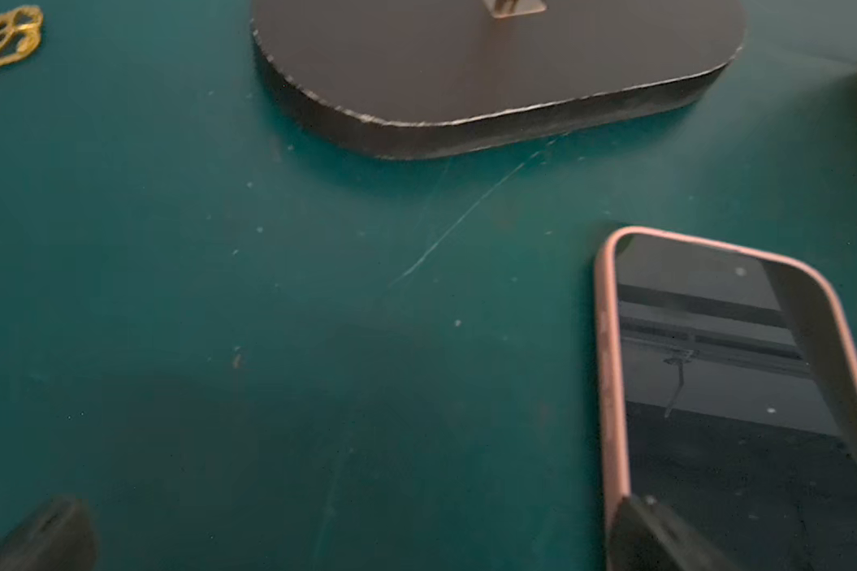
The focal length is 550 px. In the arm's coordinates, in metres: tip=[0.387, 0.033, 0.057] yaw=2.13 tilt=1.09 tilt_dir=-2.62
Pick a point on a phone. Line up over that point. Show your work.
Phone: at (737, 419)
Going straight down, the gripper lands at: (340, 561)
Error right in the image ≈ 0.109 m
Error up in the image ≈ 0.032 m
Image right, in the arm's axes = (cos(yaw), sin(yaw)) = (cos(2.13), sin(2.13)) = (-0.531, 0.848)
Image up, in the arm's axes = (-sin(yaw), cos(yaw)) = (-0.848, -0.531)
Move = error right · image right + error up · image up = 0.109 · (-0.531, 0.848) + 0.032 · (-0.848, -0.531) = (-0.085, 0.075) m
Target = tip + move = (0.387, 0.033) + (-0.085, 0.075) = (0.302, 0.108) m
Distance to move = √((-0.085)² + 0.075²) = 0.113 m
Already lined up (within 0.02 m)? 0.113 ≥ 0.02, so no
